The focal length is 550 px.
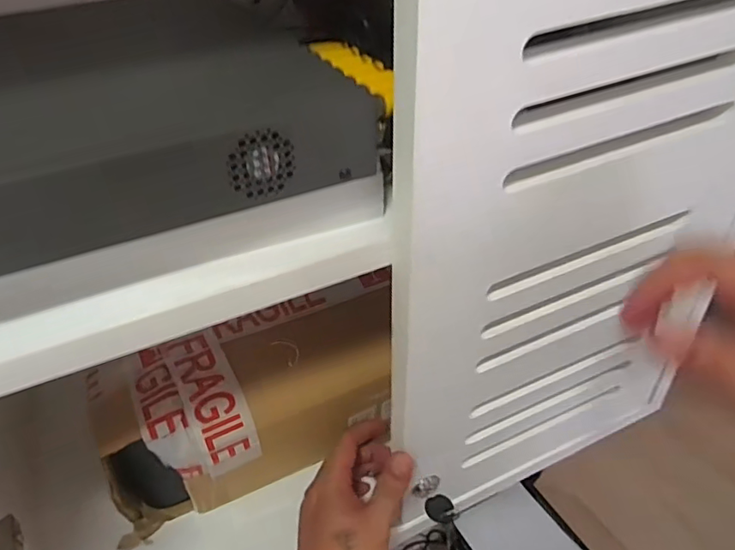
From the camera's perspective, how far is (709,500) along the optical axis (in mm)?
1346

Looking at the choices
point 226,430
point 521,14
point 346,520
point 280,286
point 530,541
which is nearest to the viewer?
point 521,14

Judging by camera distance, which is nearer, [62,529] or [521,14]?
[521,14]

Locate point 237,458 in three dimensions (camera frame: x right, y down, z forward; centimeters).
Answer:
(-11.6, 16.0, 46.8)

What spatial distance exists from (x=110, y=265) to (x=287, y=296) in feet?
0.362

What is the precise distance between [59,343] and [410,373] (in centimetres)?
20.9

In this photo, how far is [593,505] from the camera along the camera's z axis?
4.842 ft

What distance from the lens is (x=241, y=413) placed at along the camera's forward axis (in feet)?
1.488

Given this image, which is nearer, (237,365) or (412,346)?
(412,346)

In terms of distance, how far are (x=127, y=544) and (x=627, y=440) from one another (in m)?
1.331

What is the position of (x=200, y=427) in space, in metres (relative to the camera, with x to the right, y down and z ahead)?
(-0.140, 0.127, 0.441)

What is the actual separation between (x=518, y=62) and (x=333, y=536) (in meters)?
0.345

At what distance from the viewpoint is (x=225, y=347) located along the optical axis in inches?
18.27

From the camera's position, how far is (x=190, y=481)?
465 mm

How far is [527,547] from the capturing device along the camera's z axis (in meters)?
1.325

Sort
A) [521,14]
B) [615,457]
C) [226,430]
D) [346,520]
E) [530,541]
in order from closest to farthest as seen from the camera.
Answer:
[521,14], [346,520], [226,430], [530,541], [615,457]

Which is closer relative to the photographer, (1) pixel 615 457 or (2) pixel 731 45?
(2) pixel 731 45

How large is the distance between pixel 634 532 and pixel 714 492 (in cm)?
21.6

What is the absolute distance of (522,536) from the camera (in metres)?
1.336

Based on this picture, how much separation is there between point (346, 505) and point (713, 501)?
127.8 cm

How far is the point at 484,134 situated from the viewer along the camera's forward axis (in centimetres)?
28.0

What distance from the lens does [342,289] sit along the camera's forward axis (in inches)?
20.62

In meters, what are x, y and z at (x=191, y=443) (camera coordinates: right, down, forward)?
(-0.147, 0.140, 0.442)
